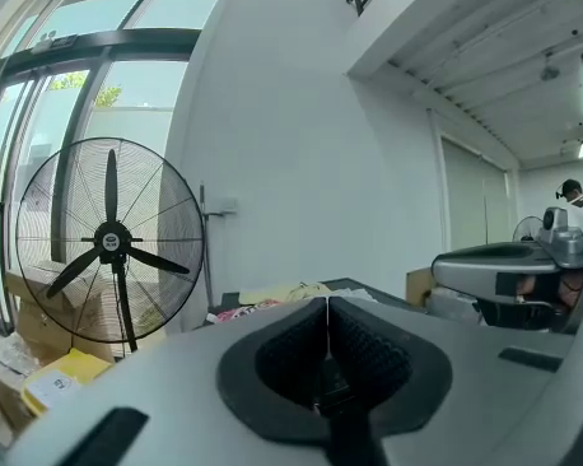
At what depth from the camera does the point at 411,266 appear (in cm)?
146.6

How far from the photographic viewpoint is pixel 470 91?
1255 millimetres

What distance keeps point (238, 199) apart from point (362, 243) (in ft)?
2.840

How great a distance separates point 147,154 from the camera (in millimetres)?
678

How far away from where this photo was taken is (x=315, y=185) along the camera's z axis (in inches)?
46.23

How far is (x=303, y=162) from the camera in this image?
114.4cm

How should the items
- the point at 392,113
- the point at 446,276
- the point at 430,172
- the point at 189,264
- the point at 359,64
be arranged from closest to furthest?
the point at 446,276 → the point at 189,264 → the point at 359,64 → the point at 392,113 → the point at 430,172

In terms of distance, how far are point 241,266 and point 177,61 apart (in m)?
1.734

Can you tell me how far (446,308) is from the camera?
50.11 inches

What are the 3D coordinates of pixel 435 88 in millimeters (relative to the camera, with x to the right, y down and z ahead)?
(1589, -1604, 1411)

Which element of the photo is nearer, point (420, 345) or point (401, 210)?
point (420, 345)

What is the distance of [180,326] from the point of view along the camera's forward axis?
0.955m

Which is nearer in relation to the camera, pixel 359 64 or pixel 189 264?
pixel 189 264

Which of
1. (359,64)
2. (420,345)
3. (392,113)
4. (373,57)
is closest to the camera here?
(420,345)

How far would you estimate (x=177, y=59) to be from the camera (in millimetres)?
1129

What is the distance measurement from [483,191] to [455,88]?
2.030 meters

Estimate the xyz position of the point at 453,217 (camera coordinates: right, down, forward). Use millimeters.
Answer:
(2062, -149, 1940)

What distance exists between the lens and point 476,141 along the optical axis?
1927mm

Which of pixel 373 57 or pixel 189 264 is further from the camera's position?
pixel 373 57

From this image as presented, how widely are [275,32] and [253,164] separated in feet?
3.711

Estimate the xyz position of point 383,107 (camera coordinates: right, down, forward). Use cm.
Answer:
(79.2, -109.9, 134.2)

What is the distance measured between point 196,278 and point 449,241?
219.2cm

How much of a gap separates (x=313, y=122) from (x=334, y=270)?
3.280 ft
